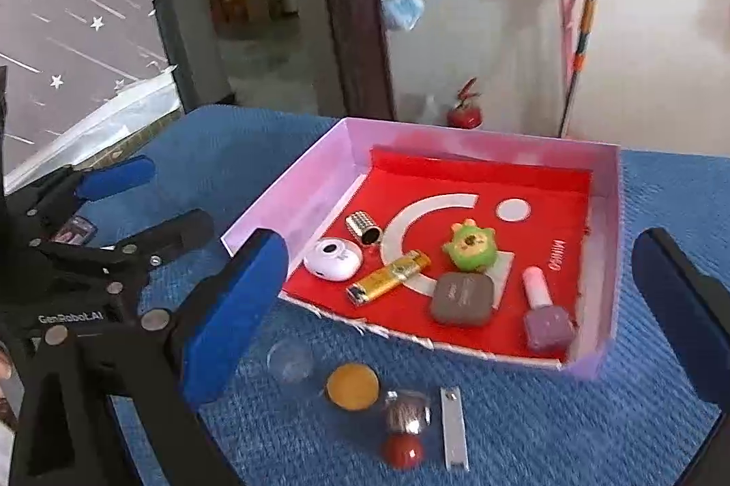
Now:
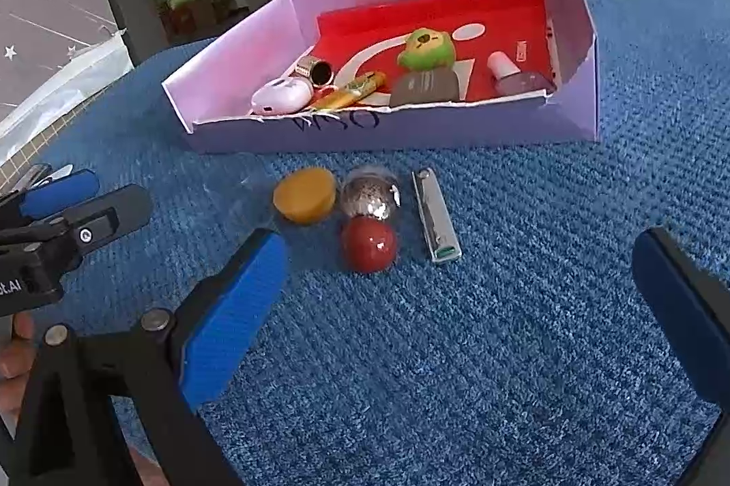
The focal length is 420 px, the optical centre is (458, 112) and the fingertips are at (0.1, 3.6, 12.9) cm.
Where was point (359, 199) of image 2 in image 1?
[400, 415]
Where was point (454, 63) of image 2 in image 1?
[494, 264]
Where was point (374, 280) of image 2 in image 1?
[403, 470]
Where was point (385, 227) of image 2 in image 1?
[417, 440]
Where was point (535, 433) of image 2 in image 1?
out of view
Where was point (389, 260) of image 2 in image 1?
[416, 462]
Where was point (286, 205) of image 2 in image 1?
[338, 396]
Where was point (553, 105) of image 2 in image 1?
[564, 370]
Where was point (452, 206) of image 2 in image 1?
[468, 424]
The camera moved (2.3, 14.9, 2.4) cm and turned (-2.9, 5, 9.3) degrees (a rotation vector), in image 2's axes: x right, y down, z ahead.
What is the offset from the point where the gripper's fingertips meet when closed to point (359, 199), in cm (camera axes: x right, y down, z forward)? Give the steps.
Same point in image 1: (400, 415)
Lens distortion: too large to triangulate
Depth by eye ≈ 19.8 cm
Right of the camera ≈ -4.8 cm
Down from the camera ≈ 4.3 cm
Offset = (right, down, depth) - fingertips = (-4.8, 4.3, 19.8) - (0.1, 3.6, 12.9) = (-4.9, 0.7, 6.9) cm
Would closing now pinch that exact spot? no
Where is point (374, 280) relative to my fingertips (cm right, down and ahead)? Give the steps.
Same point in image 1: (403, 470)
Lens distortion: too large to triangulate
Depth by eye ≈ 18.1 cm
Right of the camera ≈ -3.9 cm
Down from the camera ≈ 7.8 cm
Offset = (right, down, depth) - fingertips = (-3.9, 7.8, 18.1) - (0.1, 3.6, 12.9) = (-4.0, 4.2, 5.2) cm
Would closing now pinch that exact spot? no
